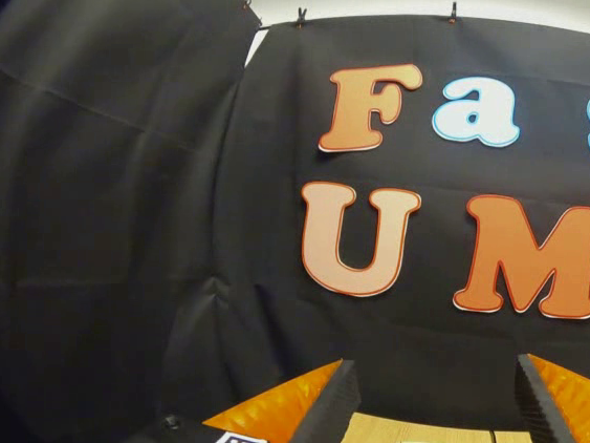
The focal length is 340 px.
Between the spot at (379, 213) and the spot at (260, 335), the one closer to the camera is the spot at (379, 213).
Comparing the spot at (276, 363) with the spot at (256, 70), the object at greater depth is the spot at (256, 70).
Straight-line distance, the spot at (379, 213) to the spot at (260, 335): 21 inches.
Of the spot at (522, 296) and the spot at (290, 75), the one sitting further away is the spot at (290, 75).
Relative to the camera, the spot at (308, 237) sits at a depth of 35 inches.
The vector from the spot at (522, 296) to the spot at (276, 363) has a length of 28 inches.
